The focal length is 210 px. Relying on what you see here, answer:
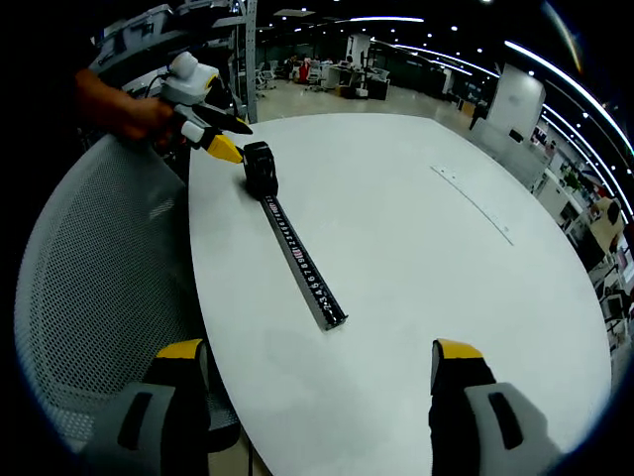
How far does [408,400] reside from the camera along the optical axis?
6.70 inches

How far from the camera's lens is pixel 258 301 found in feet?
0.779

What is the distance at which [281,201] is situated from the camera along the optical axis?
349 mm

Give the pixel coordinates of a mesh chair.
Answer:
(99, 297)

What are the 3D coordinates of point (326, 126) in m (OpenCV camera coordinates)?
(0.022, -0.380, 0.597)

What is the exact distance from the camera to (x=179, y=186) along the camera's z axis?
13.91 inches

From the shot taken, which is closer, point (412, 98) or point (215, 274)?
point (215, 274)

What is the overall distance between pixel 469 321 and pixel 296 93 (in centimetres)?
485.0

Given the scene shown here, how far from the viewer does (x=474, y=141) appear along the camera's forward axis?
2.868ft

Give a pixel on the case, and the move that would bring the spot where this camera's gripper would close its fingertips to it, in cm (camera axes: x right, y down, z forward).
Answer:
(261, 167), offset (-9.8, -18.7, 18.5)

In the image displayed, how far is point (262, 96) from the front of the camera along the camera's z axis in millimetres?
3518

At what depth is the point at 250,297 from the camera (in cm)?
24.1

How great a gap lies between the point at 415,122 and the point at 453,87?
6.271m

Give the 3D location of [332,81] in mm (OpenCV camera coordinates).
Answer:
(292, -3767, 3763)

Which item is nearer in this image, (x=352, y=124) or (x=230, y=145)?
(x=230, y=145)

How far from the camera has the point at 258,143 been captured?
318 millimetres

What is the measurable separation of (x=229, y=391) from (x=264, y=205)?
275 mm

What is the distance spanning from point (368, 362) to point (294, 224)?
0.219 m

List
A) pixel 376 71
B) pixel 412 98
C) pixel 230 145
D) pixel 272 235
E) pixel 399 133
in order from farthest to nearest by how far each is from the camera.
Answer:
pixel 412 98 > pixel 376 71 > pixel 399 133 > pixel 272 235 > pixel 230 145
